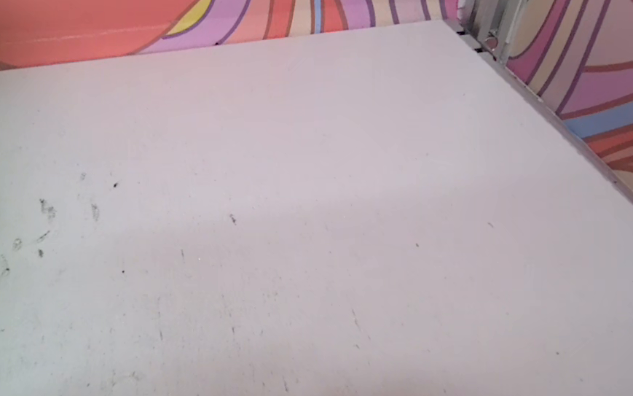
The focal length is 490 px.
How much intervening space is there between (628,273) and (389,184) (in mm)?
112

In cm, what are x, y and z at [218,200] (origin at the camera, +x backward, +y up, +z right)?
(-25.1, -0.1, -5.3)

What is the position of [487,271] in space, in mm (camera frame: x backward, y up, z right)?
(-237, -32, 75)

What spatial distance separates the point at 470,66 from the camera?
1.220ft

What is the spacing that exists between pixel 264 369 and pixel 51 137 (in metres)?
0.198

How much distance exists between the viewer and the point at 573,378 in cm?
20.3

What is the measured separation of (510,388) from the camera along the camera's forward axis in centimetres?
19.6

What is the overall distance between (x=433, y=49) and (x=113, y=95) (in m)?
0.238

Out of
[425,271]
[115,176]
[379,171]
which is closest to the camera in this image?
[425,271]

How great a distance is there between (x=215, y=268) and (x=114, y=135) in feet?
0.404

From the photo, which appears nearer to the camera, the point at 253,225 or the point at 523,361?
the point at 523,361

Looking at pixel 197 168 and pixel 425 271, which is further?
pixel 197 168

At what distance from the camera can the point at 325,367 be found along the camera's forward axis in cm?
19.0

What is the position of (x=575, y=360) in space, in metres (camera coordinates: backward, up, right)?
(-0.209, -0.060, 0.099)

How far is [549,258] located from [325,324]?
0.374 feet

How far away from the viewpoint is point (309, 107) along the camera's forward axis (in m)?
0.324

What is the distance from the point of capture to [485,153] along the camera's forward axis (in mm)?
301

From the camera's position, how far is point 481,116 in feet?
1.076

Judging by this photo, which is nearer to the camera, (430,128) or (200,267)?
(200,267)

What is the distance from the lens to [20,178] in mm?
251

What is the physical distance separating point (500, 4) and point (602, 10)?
9.4cm

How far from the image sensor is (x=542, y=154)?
0.997 ft

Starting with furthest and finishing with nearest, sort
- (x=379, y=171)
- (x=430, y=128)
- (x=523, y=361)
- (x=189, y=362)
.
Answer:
(x=430, y=128) → (x=379, y=171) → (x=523, y=361) → (x=189, y=362)
